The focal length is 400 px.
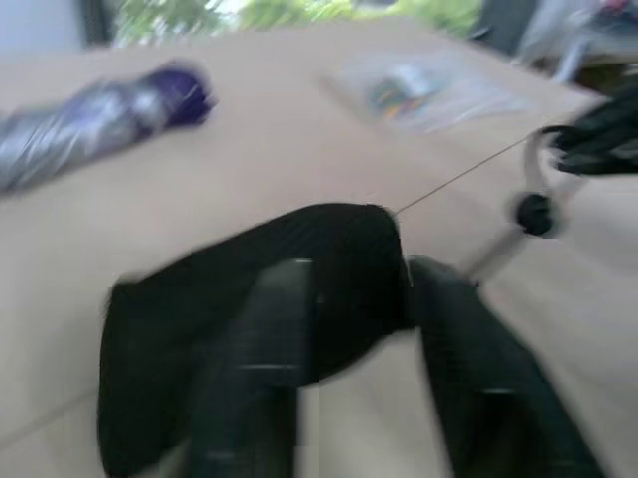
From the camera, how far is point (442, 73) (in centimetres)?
48.9

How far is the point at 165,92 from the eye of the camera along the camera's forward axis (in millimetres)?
289

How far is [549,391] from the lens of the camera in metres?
0.062

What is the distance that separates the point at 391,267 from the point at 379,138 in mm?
281

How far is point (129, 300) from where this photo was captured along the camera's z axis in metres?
0.152

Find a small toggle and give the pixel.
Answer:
(534,213)

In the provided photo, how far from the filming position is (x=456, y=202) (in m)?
0.308

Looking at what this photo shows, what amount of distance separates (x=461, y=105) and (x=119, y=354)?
423mm

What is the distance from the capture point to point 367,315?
10.2 cm

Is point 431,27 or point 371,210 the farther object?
point 431,27

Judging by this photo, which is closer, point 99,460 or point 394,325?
point 394,325

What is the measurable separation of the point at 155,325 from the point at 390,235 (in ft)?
0.292

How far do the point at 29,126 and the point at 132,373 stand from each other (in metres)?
0.185

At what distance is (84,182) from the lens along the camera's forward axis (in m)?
0.255

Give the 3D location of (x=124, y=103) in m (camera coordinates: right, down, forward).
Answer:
(-0.134, -0.094, 0.266)

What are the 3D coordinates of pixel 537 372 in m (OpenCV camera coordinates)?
(0.036, 0.022, 0.065)

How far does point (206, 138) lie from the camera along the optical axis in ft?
1.036

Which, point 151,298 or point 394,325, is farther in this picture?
point 151,298
